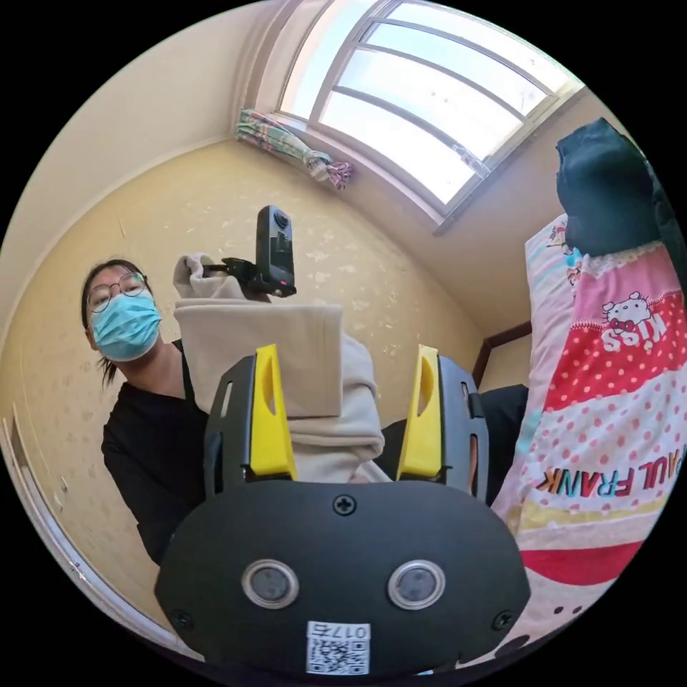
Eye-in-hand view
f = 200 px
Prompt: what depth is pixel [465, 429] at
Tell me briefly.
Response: 67 mm from the camera.

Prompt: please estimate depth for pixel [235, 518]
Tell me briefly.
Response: 38 mm or so.

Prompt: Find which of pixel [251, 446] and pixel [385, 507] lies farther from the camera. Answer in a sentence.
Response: Pixel [251, 446] is further away.

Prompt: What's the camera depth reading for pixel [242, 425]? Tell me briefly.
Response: Maybe 70 mm.

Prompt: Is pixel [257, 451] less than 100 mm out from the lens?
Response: Yes.

